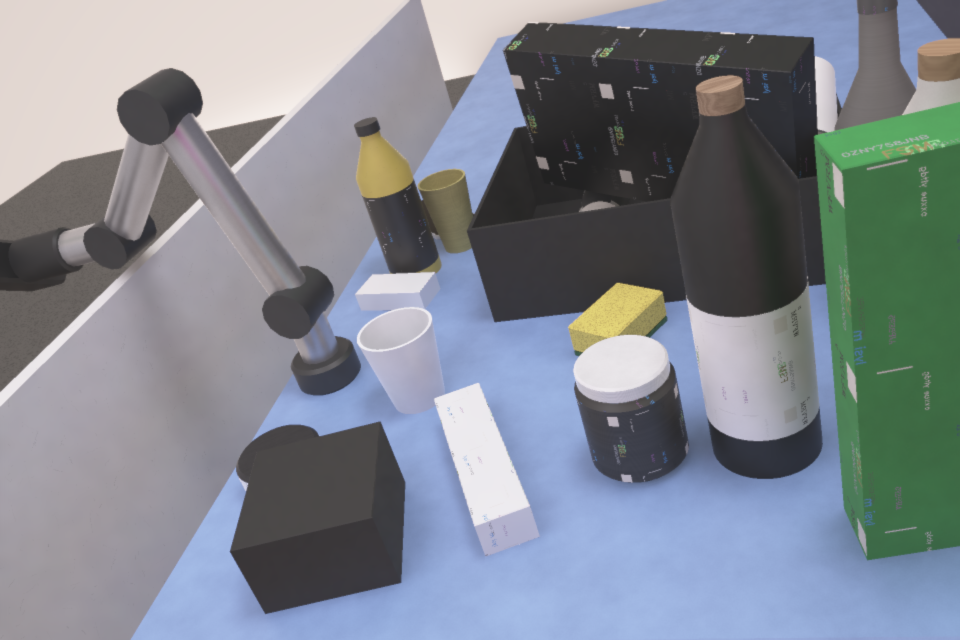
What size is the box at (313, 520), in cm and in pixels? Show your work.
Actual size ≈ 15.1 cm
Edges: (233, 540), (404, 498)
Size in pixels = sqrt((404 - 233)^2 + (540 - 498)^2) = 176 px
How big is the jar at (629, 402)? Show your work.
Actual size ≈ 12.0 cm
Edges: (613, 337), (649, 480)
Size in pixels = sqrt((649 - 613)^2 + (480 - 337)^2) = 147 px
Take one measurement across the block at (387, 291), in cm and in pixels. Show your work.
Actual size ≈ 10.5 cm
Edges: (356, 293), (439, 289)
Size in pixels = sqrt((439 - 356)^2 + (293 - 289)^2) = 83 px
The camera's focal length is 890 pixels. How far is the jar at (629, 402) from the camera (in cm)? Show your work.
Distance = focal length * actual size / size in pixels = 890 * 12.0 / 147 = 72.7 cm
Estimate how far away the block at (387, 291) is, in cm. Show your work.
Distance = focal length * actual size / size in pixels = 890 * 10.5 / 83 = 112.6 cm
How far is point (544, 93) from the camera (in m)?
0.992
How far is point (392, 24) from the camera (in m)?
1.963
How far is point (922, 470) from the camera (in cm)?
57.4
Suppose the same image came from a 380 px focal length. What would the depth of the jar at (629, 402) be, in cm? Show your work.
Distance = focal length * actual size / size in pixels = 380 * 12.0 / 147 = 31.0 cm
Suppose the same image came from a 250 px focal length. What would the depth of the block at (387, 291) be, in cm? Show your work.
Distance = focal length * actual size / size in pixels = 250 * 10.5 / 83 = 31.6 cm
